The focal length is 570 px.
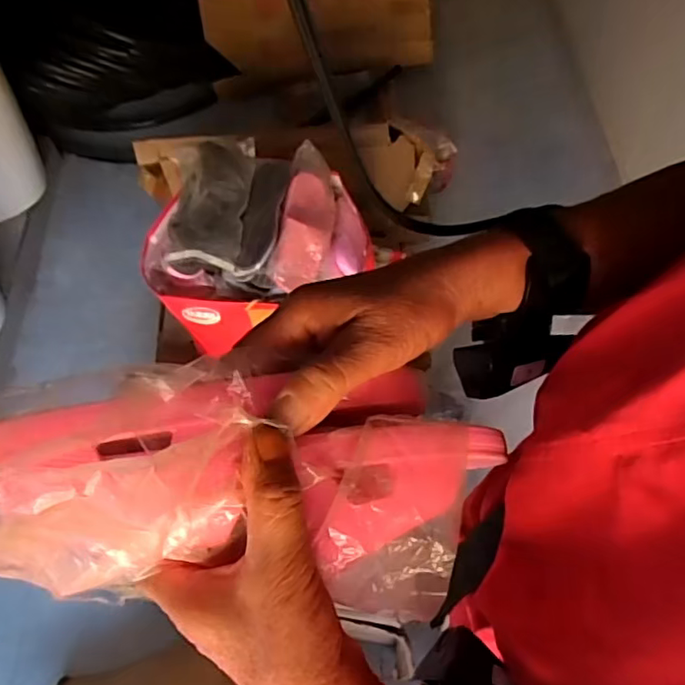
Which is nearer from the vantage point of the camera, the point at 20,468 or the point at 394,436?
the point at 20,468

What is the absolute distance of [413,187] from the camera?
1798 millimetres

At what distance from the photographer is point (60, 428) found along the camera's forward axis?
21.5 centimetres

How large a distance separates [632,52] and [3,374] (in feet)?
6.68

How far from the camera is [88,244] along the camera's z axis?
1983mm

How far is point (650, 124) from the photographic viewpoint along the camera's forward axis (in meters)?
1.76

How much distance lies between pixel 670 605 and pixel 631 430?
0.06 metres

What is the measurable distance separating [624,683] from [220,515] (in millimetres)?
163

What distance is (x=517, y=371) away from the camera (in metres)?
0.33

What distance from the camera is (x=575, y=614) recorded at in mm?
219

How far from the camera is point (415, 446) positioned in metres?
0.25

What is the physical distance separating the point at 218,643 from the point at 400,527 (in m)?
0.09

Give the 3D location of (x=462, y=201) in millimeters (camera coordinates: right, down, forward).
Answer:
(442, -495, 2206)

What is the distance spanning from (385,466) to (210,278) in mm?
988

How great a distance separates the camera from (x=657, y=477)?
20.6cm

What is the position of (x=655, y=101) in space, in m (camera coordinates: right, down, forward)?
(0.892, -0.665, 1.739)

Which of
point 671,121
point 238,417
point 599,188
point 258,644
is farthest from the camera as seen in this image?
point 599,188

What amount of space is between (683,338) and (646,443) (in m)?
0.04

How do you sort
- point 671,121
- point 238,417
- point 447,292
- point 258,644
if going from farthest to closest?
point 671,121 → point 447,292 → point 238,417 → point 258,644

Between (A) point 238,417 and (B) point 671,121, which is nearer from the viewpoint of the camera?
(A) point 238,417

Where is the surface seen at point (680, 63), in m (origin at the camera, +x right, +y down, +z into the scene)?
(0.926, -0.742, 1.684)

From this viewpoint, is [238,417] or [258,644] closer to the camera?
[258,644]

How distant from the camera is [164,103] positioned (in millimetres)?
2389
